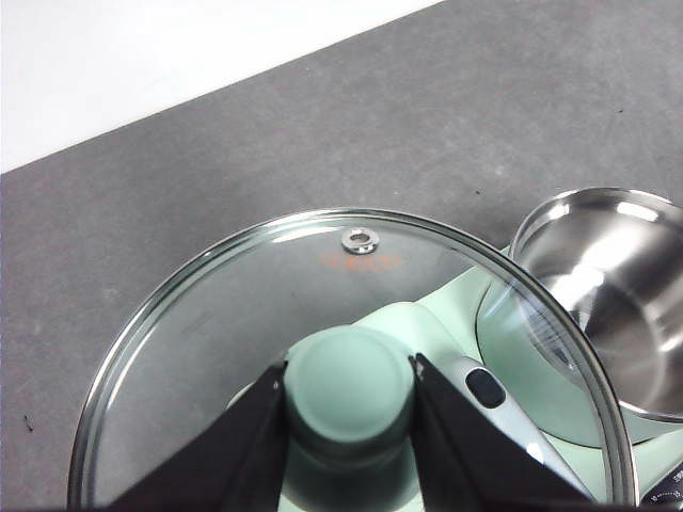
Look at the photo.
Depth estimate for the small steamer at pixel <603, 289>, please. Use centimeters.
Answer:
37.1
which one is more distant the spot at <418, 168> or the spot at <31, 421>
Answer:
spot at <418, 168>
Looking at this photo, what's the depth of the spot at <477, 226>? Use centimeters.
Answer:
48.9
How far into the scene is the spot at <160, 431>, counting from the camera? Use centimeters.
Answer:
14.1
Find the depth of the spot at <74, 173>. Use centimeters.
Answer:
51.7
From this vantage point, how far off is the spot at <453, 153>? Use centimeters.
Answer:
54.0
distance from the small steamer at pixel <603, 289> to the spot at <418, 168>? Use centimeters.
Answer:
23.1
